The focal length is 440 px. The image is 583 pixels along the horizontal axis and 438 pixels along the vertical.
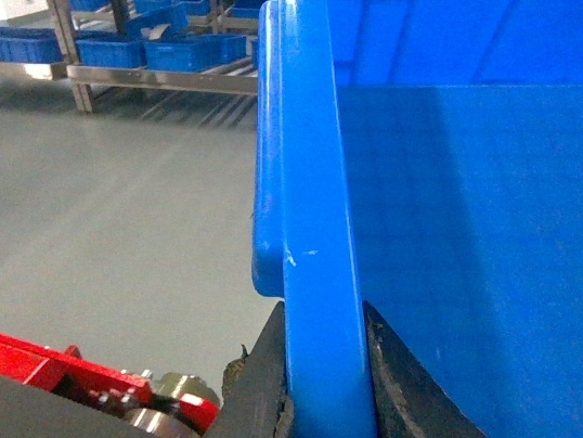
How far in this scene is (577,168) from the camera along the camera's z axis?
0.292 m

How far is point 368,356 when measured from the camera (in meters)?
0.083

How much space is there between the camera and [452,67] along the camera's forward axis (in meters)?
0.310

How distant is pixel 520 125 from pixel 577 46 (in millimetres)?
66

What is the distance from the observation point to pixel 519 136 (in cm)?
29.7

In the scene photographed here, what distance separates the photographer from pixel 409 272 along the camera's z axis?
0.825 ft

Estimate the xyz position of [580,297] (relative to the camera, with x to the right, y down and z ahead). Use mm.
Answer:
(165, 45, 251)

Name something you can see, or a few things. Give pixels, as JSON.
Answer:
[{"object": "shelf", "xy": [146, 67]}]

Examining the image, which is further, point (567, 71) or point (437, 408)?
point (567, 71)

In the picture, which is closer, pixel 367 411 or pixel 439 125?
pixel 367 411

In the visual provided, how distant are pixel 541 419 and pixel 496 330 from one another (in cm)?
4.5

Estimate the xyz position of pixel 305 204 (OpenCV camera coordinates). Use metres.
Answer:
(0.003, -0.003, 0.095)

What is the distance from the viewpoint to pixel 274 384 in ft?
0.237

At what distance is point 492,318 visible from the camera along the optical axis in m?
0.240

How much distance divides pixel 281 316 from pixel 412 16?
24.8cm

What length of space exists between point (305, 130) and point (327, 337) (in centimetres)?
5.2

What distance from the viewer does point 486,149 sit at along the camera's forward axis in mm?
295
